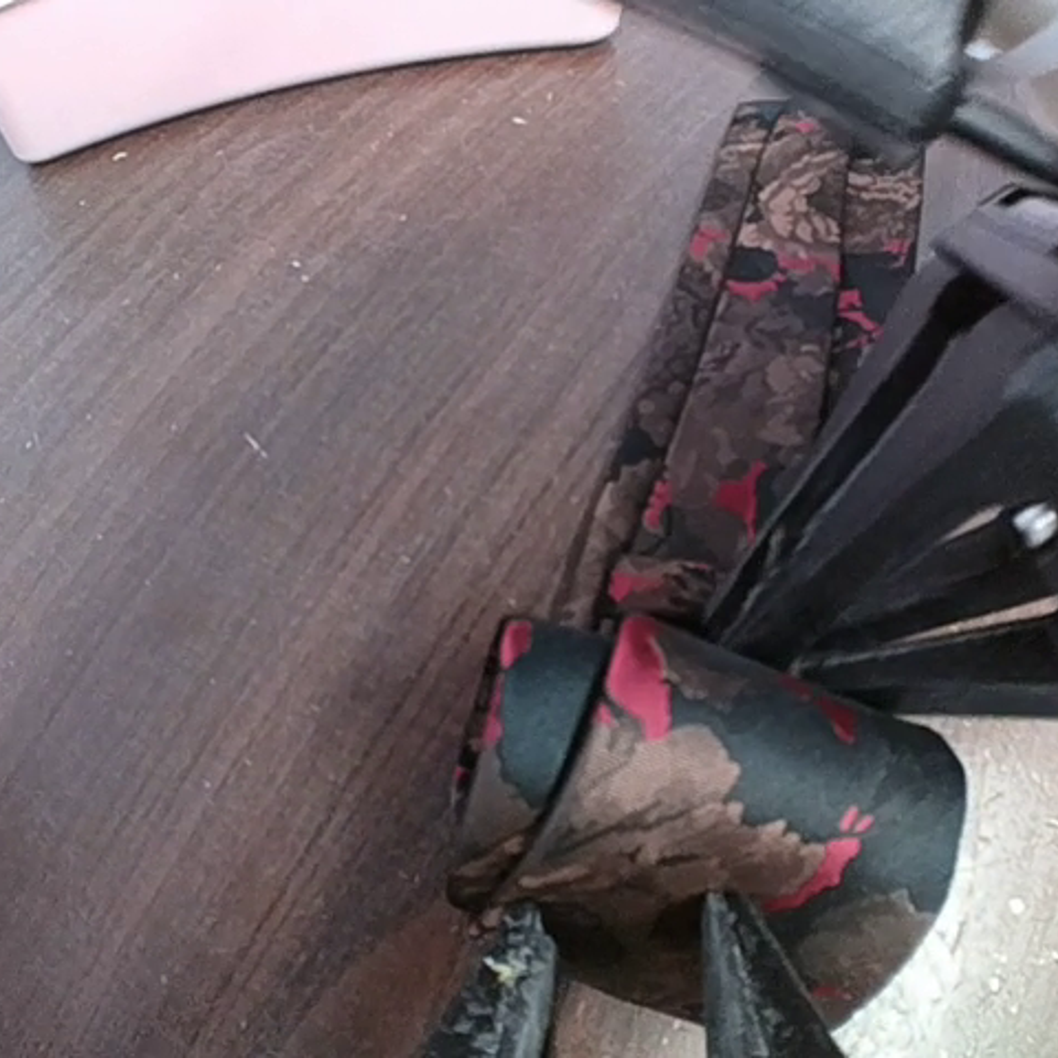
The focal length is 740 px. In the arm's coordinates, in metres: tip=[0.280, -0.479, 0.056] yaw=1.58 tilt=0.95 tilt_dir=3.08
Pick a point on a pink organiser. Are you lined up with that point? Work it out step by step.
Pink organiser: pixel (69, 76)
Spot straight below the gripper: (629, 928)
Error right in the image ≈ -0.226 m
Error up in the image ≈ 0.263 m
Image right, in the arm's axes = (cos(yaw), sin(yaw)) = (cos(1.58), sin(1.58)) = (-0.009, 1.000)
Image up, in the arm's axes = (-sin(yaw), cos(yaw)) = (-1.000, -0.009)
Move = error right × image right + error up × image up = -0.226 × (-0.009, 1.000) + 0.263 × (-1.000, -0.009) = (-0.261, -0.228) m
Target = tip + move = (0.280, -0.479) + (-0.261, -0.228) = (0.019, -0.707) m
Distance to move = √((-0.261)² + (-0.228)²) = 0.347 m
Lined up (within 0.02 m)? 0.347 ≥ 0.02, so no
